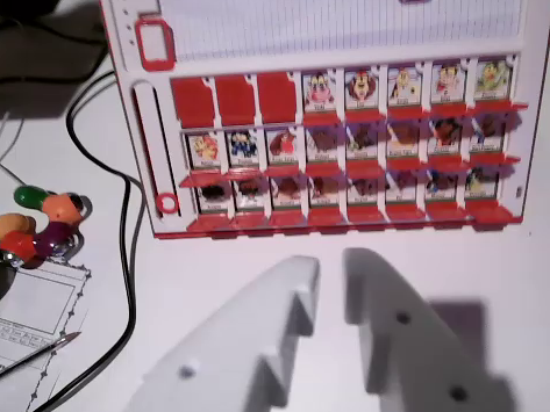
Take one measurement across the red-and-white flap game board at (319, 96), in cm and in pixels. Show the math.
Actual size ≈ 30.5 cm
Opposite edges: (121, 96), (540, 96)
Size in pixels = 540 − 121 = 419 px
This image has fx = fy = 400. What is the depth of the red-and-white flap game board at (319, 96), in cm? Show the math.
Depth = focal length × actual size ÷ size in pixels = 400 × 30.5 ÷ 419 = 29.1 cm
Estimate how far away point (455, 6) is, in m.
0.272
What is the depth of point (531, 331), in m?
0.298
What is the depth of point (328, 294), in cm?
32.4
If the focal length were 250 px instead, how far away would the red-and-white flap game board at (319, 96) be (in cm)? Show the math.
Depth = focal length × actual size ÷ size in pixels = 250 × 30.5 ÷ 419 = 18.2 cm
